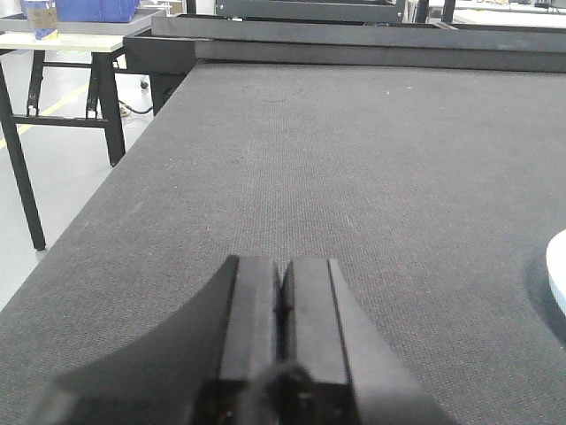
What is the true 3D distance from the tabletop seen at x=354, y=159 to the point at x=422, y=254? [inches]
7.6 in

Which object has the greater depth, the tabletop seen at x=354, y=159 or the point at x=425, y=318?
the tabletop seen at x=354, y=159

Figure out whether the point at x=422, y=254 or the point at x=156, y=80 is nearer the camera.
the point at x=422, y=254

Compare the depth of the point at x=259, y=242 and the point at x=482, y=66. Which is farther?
the point at x=482, y=66

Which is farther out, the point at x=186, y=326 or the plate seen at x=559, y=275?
the plate seen at x=559, y=275

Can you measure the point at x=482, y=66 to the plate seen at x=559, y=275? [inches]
33.3 in

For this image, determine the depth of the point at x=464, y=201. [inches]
16.8 in

